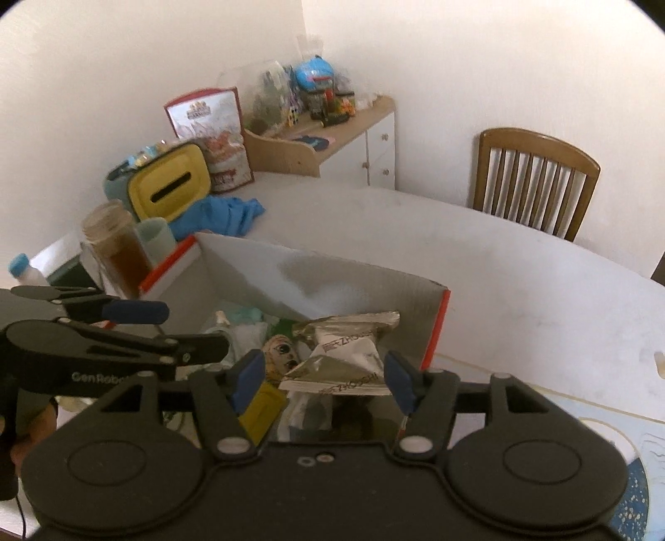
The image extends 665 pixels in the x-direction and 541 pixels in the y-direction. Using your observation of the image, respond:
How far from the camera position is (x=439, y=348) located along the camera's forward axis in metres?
0.32

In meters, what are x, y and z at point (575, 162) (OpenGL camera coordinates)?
(0.805, 0.390, -0.699)

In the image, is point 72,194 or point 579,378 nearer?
point 579,378

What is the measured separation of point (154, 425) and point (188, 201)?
589mm

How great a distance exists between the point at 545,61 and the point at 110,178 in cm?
124.1

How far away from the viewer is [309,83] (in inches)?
36.10

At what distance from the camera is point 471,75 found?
2.552 feet

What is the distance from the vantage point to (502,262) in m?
0.40

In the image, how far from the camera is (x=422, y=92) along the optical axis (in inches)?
35.84

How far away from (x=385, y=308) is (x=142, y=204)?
459 mm

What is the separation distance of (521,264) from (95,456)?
1.589ft

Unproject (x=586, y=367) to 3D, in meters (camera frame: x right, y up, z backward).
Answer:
(0.307, -0.099, -0.258)

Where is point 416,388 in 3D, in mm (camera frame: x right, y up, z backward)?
(28, -33, -89)

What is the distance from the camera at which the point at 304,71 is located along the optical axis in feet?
2.98

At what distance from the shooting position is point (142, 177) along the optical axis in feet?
1.48

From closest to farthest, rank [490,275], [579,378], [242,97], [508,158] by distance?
[579,378] → [490,275] → [242,97] → [508,158]

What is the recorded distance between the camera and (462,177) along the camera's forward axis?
1.06 meters

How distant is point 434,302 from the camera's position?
0.24m

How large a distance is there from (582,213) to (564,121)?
0.32 meters

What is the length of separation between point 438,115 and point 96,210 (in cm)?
107.7

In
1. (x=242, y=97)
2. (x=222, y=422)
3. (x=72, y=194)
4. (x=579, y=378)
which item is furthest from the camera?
(x=242, y=97)

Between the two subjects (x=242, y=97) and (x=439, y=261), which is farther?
(x=242, y=97)

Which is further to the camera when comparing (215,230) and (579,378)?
(215,230)
